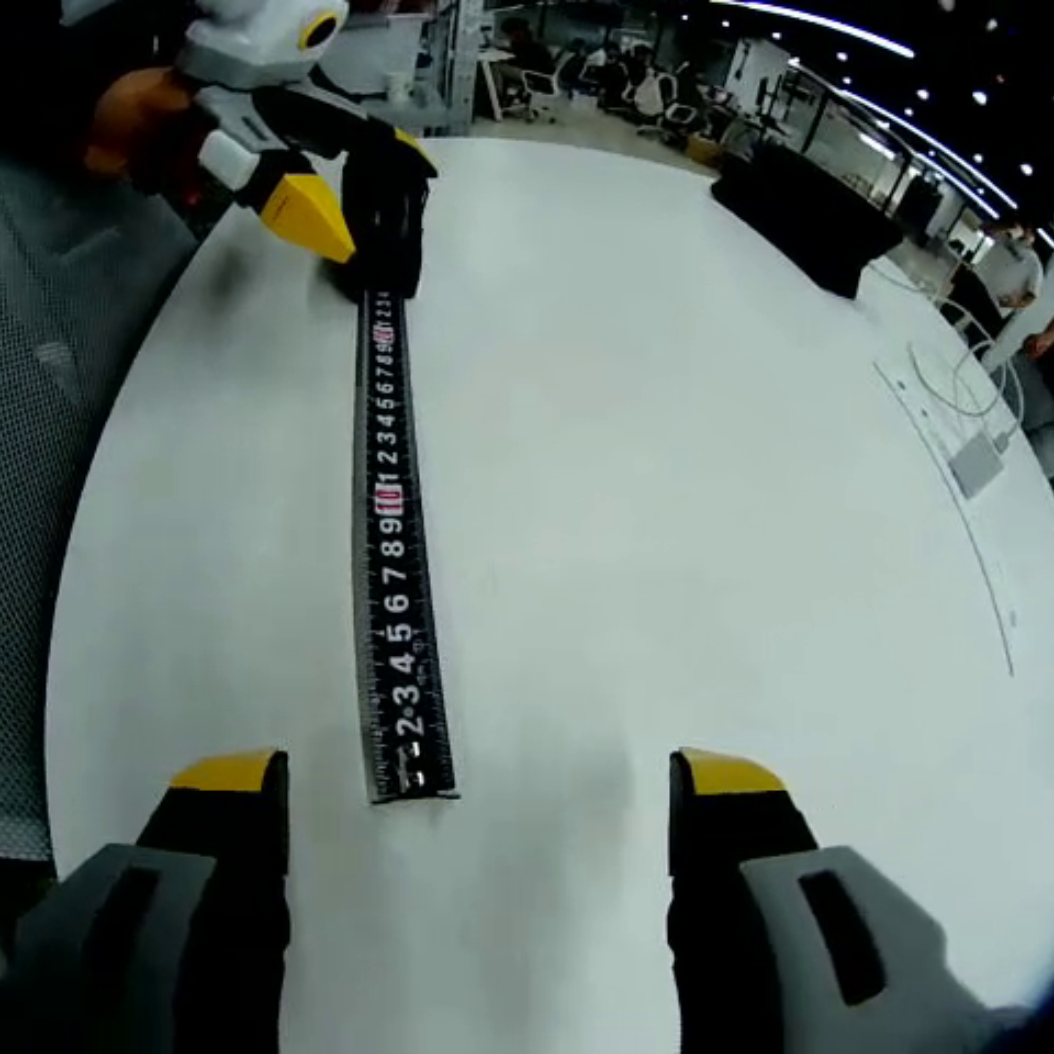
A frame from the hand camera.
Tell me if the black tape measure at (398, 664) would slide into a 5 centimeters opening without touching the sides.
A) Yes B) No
A)
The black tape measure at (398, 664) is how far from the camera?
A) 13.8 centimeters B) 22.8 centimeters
A)
